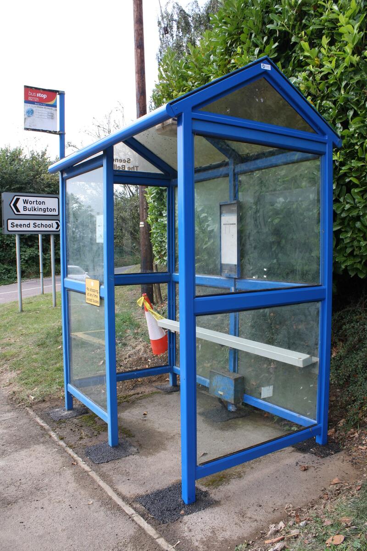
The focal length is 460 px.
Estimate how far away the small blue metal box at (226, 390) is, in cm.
378.5
